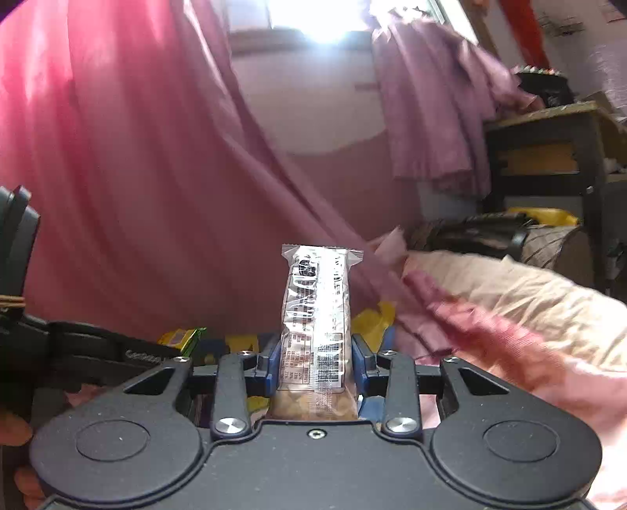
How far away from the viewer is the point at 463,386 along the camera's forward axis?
0.070 m

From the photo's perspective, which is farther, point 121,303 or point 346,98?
point 346,98

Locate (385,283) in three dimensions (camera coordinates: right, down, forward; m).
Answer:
(0.088, 0.016, 0.366)

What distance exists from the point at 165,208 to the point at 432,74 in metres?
0.593

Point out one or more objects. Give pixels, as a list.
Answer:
- yellow snack packet [180,337]

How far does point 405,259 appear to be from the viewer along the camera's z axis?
0.414 m

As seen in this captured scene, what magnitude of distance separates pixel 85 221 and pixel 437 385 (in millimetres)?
524

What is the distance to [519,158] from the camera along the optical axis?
532mm

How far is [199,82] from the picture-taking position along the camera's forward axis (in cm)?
30.9

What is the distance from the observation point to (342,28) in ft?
1.741

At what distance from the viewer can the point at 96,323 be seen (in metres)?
0.374

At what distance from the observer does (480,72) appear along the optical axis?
46.3 centimetres

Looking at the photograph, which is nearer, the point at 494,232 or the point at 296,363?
the point at 296,363

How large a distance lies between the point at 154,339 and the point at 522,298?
1.693 ft

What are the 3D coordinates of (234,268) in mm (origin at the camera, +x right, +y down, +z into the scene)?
(-125, -4, 439)

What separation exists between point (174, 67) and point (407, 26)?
52.8 centimetres

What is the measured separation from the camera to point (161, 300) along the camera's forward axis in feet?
1.382

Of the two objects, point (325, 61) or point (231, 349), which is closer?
point (231, 349)
